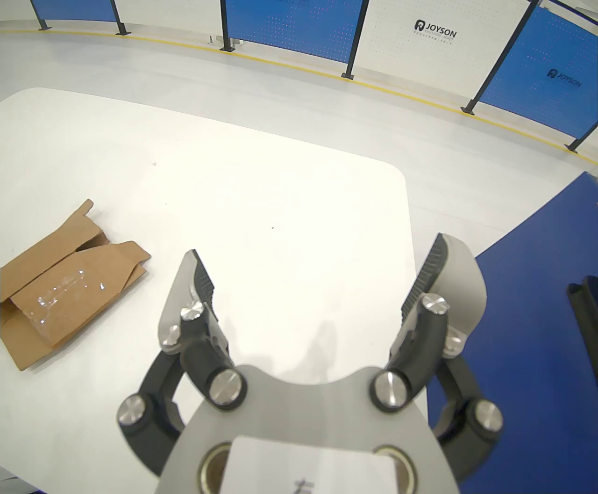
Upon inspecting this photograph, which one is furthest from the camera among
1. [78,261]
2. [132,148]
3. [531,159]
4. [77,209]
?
[531,159]

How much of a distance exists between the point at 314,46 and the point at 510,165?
2438 millimetres

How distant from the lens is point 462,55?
2232mm

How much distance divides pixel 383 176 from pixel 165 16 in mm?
3760

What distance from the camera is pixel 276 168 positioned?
44.3 cm

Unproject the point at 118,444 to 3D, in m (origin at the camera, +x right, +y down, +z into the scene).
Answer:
(-0.172, 0.194, 0.176)

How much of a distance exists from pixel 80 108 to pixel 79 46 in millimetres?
3418

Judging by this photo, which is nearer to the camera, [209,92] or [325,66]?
[209,92]

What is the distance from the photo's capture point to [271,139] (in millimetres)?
501

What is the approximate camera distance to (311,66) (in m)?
2.702

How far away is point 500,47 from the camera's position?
2.079 meters

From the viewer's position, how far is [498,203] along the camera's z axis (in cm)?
173.1

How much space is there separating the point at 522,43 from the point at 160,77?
3529 millimetres

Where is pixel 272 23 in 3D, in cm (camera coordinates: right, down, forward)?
(-38.5, -232.8, 241.2)

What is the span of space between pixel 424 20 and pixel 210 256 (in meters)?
3.049

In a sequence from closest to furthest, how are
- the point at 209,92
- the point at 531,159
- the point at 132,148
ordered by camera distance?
the point at 132,148, the point at 209,92, the point at 531,159

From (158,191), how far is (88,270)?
156 mm

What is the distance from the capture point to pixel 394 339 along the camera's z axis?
0.924 ft

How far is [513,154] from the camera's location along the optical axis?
2.280 m

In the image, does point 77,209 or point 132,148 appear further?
point 132,148

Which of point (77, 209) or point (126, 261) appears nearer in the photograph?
point (126, 261)

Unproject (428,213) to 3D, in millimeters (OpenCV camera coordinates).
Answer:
(829, -127, 1520)

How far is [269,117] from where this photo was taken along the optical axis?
6.229 ft
